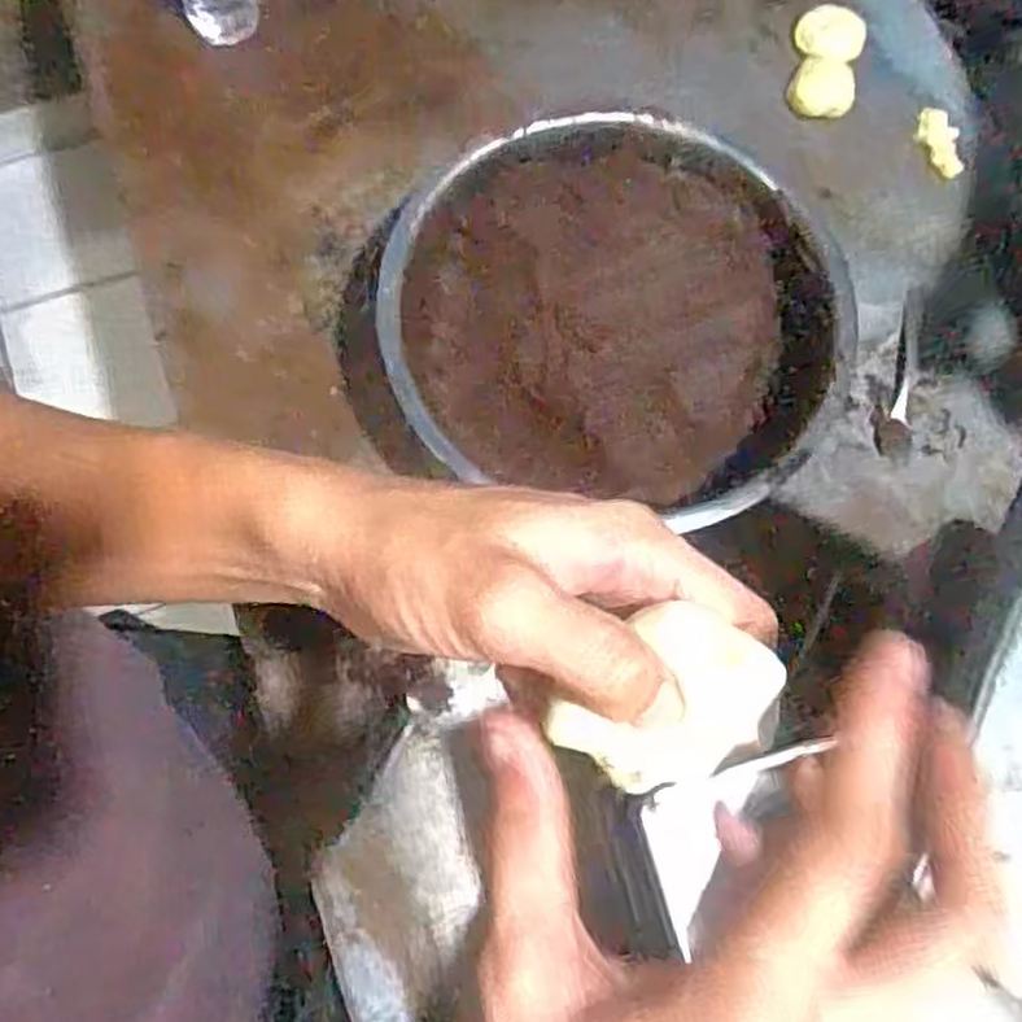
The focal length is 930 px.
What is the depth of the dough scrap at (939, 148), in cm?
91.5
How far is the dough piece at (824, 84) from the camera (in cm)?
89.9
